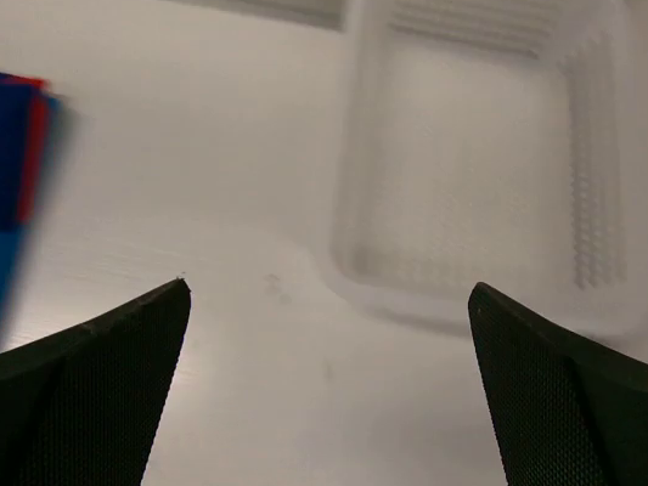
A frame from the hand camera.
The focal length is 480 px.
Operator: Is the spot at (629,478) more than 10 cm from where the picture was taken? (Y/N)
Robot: N
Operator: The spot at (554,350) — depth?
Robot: 9 cm
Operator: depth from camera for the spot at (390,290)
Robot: 37 cm
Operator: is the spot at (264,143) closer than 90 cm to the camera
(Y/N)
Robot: Y
